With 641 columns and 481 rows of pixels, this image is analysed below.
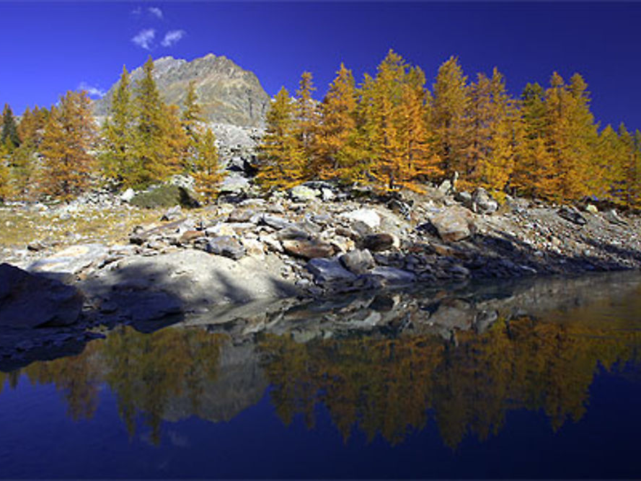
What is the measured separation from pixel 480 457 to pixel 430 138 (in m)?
29.0

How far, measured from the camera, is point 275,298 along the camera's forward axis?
528 inches

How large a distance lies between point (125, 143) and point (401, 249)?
29.6 m

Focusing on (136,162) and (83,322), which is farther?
(136,162)

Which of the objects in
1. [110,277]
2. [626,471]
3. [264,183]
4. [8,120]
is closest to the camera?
[626,471]

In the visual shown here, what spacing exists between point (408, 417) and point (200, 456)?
2.78 m

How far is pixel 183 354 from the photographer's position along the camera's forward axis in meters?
7.35

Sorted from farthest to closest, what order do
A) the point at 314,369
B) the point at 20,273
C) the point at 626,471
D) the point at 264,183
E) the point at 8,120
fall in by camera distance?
the point at 8,120 → the point at 264,183 → the point at 20,273 → the point at 314,369 → the point at 626,471

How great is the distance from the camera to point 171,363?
22.2 ft

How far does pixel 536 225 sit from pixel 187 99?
39.0 metres

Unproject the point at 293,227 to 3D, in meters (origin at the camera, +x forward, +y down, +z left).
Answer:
(17.21, -0.67, 1.42)

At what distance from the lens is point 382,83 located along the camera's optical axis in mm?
29308

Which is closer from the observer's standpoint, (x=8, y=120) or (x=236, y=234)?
(x=236, y=234)

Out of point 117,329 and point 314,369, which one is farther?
point 117,329

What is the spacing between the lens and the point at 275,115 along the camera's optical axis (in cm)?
2843

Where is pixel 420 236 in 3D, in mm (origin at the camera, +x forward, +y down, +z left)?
(20801, -222, -6078)

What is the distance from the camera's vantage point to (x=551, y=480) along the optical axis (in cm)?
362

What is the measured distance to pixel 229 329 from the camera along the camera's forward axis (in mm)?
9371

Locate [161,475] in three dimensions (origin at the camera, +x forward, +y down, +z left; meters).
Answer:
(3.69, 2.61, 1.77)

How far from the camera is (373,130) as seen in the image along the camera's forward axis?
25.9 m

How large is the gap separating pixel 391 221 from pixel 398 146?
20.7ft

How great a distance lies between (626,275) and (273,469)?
25.4 meters

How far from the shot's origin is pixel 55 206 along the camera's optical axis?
2902cm
